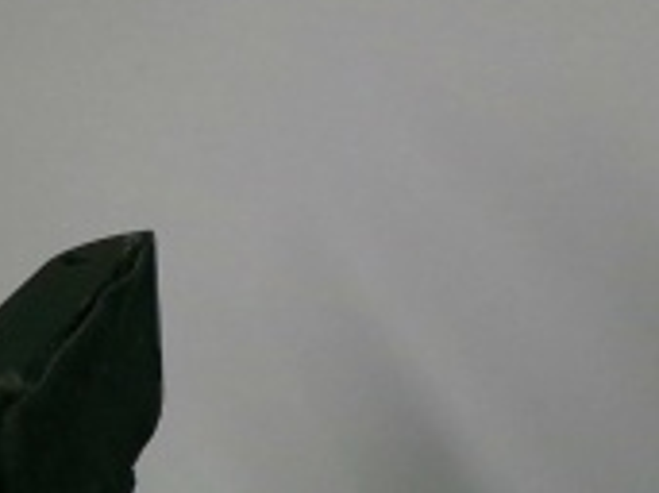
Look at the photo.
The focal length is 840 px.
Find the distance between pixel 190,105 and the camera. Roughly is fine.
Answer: 9 in.
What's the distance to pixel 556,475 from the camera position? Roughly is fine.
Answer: 6 in.
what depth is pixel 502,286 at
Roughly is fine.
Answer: 7 in.
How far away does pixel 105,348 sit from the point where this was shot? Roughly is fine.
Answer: 3 in.
